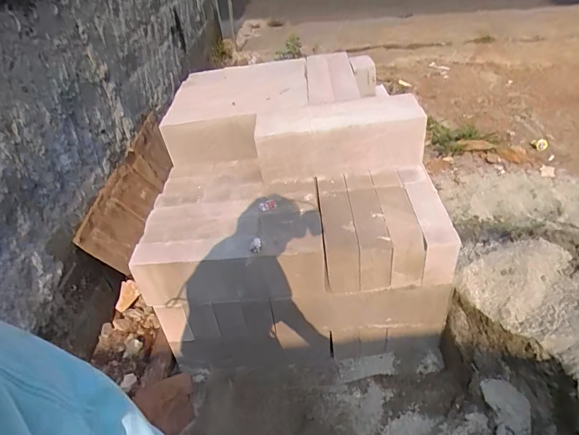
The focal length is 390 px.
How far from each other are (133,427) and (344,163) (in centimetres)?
126.8

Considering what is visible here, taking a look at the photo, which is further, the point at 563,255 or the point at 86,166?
the point at 86,166

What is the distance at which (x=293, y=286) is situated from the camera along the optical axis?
125.1 cm

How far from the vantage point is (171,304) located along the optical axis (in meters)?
1.316

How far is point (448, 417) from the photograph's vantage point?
120.0cm

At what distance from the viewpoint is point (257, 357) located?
60.15 inches

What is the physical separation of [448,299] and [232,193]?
0.831 meters

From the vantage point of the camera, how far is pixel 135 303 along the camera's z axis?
1844 millimetres

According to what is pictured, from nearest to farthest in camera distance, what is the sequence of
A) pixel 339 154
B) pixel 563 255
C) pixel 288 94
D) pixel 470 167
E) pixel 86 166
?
pixel 563 255 < pixel 339 154 < pixel 288 94 < pixel 86 166 < pixel 470 167

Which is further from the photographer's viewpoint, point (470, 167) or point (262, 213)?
point (470, 167)

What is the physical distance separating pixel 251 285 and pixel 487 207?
1.452 meters

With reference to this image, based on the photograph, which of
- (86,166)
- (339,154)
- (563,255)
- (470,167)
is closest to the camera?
(563,255)

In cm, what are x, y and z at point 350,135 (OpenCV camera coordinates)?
(21.1, -28.2, 134.9)

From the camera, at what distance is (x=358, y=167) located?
4.701 feet

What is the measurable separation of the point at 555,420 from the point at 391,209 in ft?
2.306

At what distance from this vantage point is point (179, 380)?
1.520 metres

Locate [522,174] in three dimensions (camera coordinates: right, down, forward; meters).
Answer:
(1.391, -0.257, 2.329)

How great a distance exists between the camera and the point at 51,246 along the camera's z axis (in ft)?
5.009

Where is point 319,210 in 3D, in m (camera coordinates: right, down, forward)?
(0.101, -0.024, 1.334)

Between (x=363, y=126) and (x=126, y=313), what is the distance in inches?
53.47

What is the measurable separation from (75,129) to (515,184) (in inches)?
92.60

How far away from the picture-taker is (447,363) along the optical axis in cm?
142.1

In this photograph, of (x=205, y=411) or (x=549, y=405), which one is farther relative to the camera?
(x=205, y=411)
